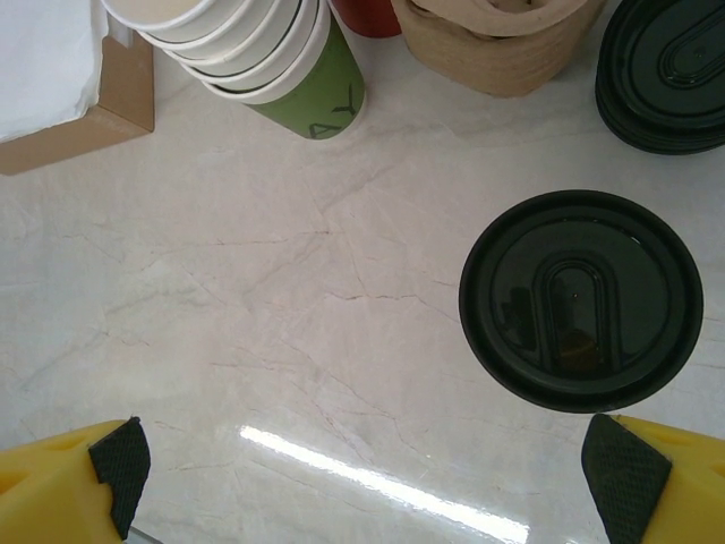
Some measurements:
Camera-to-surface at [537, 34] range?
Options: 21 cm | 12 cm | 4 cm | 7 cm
21 cm
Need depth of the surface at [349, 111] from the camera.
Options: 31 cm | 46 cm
31 cm
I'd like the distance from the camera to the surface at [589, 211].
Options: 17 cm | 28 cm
17 cm
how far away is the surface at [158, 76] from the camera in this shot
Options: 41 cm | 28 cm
41 cm
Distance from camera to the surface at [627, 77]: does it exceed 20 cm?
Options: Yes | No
Yes
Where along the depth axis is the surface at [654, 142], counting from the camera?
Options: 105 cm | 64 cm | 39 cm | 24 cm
24 cm
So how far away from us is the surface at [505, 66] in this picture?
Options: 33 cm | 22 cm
22 cm
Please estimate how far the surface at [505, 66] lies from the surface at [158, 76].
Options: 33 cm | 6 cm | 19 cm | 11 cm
33 cm
